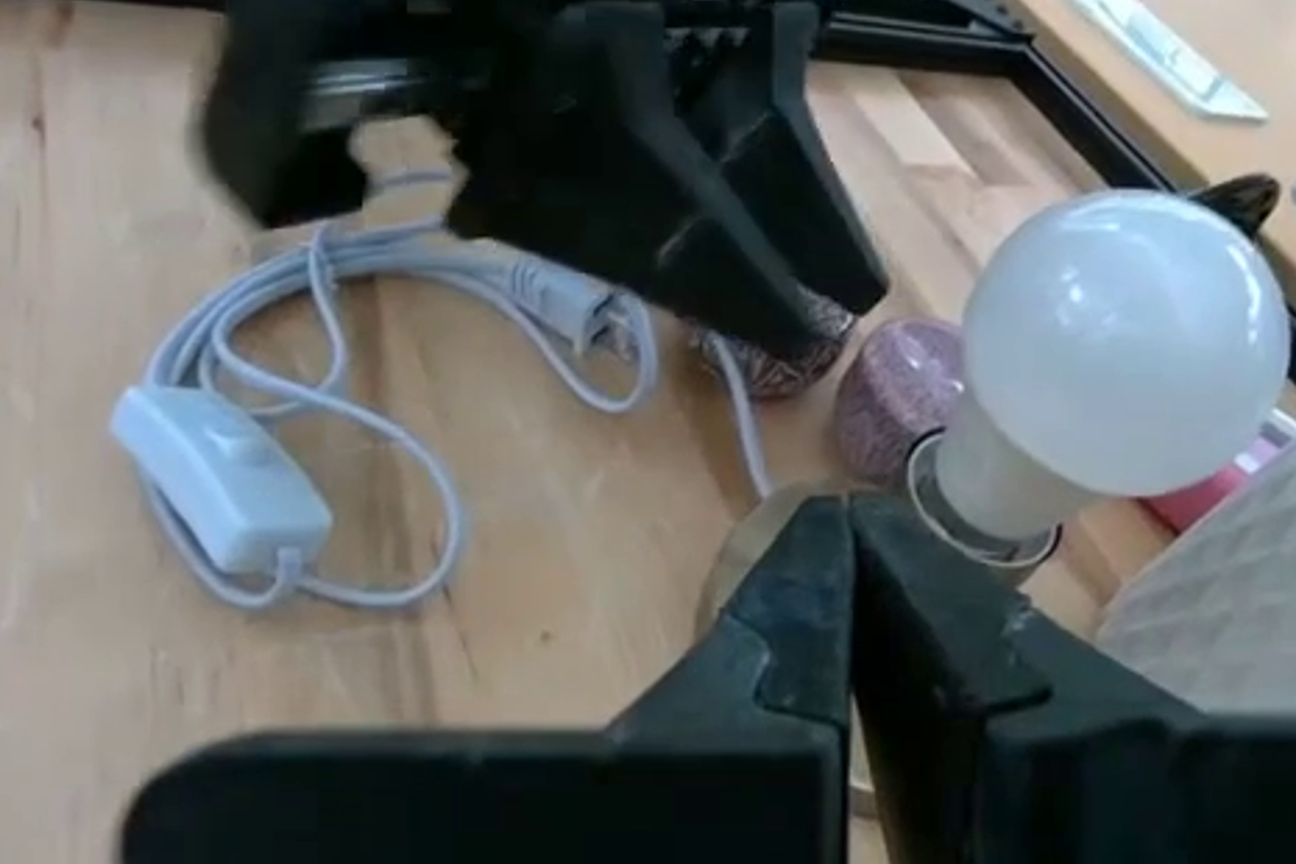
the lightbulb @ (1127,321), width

Width-wise, the lightbulb @ (1127,321) comes in at 5.5 centimetres.

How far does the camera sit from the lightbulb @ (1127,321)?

The z-distance from the camera to the lightbulb @ (1127,321) is 14.8 centimetres.

